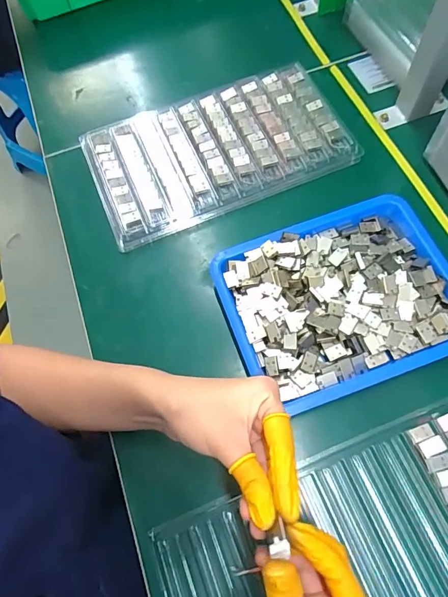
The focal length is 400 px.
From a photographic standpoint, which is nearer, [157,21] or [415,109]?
[415,109]

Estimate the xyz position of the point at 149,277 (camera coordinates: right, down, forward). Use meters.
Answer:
(-0.079, -0.023, 0.430)

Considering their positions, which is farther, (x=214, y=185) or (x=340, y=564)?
(x=214, y=185)

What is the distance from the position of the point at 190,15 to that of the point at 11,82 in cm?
73.6

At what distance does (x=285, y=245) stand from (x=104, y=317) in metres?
0.203

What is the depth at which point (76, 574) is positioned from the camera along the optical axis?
9.26 inches

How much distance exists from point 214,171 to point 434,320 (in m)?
0.278

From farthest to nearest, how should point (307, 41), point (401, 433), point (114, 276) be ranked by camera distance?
point (307, 41) > point (114, 276) > point (401, 433)

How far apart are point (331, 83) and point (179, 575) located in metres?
0.574

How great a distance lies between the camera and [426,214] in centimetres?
46.6

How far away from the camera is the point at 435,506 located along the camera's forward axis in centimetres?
32.9

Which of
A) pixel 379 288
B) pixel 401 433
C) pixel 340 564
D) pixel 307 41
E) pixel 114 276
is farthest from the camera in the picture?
pixel 307 41

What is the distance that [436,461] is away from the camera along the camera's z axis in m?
0.337

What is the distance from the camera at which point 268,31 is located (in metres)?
0.622

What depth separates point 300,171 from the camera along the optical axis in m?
0.460

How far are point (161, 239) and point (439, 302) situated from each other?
290 millimetres

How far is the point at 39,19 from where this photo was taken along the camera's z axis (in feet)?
2.055

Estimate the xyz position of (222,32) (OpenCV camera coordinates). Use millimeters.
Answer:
(-2, -421, 635)

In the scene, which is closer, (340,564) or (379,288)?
(340,564)

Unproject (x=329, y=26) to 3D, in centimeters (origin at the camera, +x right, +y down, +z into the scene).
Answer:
(15.8, -40.9, 60.4)

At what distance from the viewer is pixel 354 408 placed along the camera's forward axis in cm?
37.7

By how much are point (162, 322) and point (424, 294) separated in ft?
0.854

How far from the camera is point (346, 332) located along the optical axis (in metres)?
0.377
